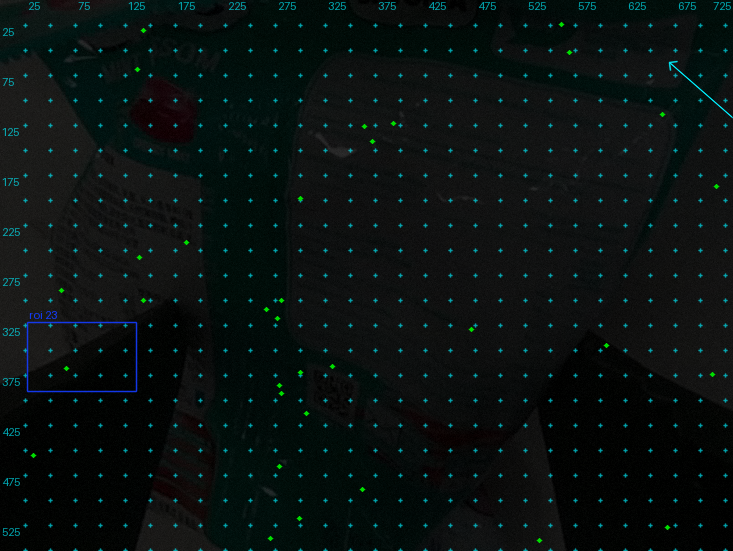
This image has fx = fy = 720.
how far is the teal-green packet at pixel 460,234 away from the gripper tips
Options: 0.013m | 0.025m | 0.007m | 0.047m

0.047m

